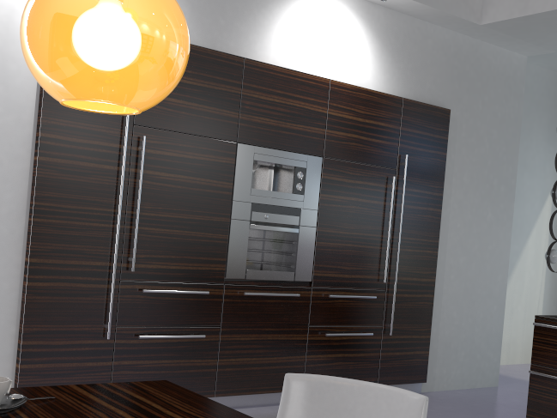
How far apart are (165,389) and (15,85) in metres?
2.79

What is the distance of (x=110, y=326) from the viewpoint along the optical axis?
15.6ft

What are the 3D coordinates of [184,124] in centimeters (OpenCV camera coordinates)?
(-63, -56, 510)

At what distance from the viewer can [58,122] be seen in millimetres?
4582

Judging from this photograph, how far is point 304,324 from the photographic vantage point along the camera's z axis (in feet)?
19.0

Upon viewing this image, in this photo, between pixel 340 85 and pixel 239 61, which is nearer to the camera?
pixel 239 61

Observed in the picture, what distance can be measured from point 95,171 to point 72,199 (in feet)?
0.76

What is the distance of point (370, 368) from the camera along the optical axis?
20.4ft

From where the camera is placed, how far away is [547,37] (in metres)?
6.73

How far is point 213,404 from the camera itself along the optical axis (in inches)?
85.4

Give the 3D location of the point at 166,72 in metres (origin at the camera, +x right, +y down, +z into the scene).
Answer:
(-0.23, -0.28, 1.59)

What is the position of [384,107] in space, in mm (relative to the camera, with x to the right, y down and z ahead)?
(863, -820, 6219)

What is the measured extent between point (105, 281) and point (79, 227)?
39 cm

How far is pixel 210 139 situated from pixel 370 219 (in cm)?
162

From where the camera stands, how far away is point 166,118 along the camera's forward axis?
16.5 feet

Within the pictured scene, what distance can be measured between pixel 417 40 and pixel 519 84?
1447mm

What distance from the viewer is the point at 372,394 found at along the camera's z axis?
2586 millimetres

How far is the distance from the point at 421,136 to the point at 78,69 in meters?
5.25

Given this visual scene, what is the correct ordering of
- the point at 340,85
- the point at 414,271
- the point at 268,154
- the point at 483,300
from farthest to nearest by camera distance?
the point at 483,300 → the point at 414,271 → the point at 340,85 → the point at 268,154

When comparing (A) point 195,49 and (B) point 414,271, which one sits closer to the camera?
(A) point 195,49

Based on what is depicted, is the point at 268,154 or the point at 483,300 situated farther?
the point at 483,300

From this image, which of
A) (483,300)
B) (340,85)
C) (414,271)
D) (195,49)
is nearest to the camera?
(195,49)

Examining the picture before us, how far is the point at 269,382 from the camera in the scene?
559 cm
